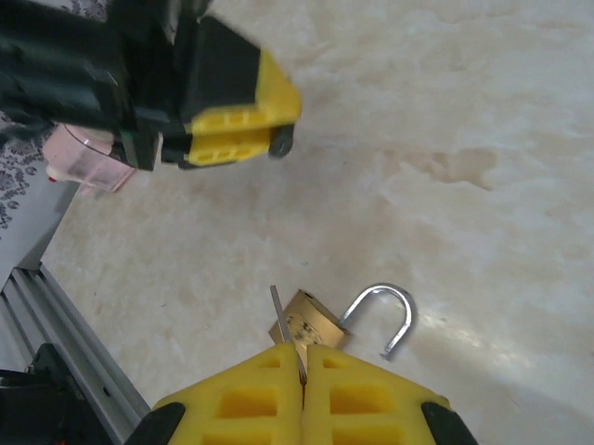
Please estimate how far the surface at [512, 179] lies from the surface at [533, 363]. -> I'd say 10.3 cm.
Which object, the surface at [512, 179] or the surface at [343, 296], has more distance to the camera? -> The surface at [343, 296] is farther.
Camera distance of the surface at [448, 117]? -> I'd estimate 24.9 cm.
Is the surface at [533, 363] in excess of 7.4 cm from the lens? (Y/N) -> Y
Could you tell me how far apart the surface at [279, 292] and the surface at [6, 213] really are? -> I get 52.0 cm.
Please tell me the depth of the surface at [6, 213] as seen from the camera. -> Maybe 55.7 cm.
Work out how far the surface at [151, 228] is from the camera's viewpoint. -> That's 40.4 cm.
Find the depth of the surface at [279, 292]. -> Around 28.1 cm.
